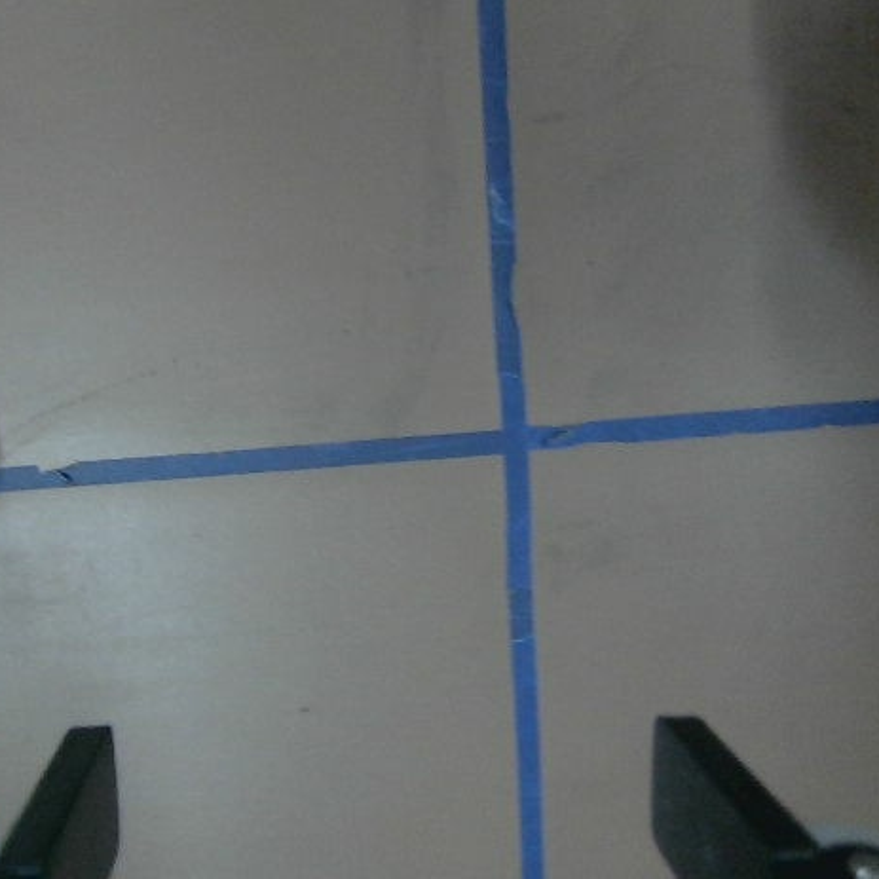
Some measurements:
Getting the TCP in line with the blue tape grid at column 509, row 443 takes 65mm to the right and 29mm up.
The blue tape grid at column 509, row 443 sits 347mm from the camera.
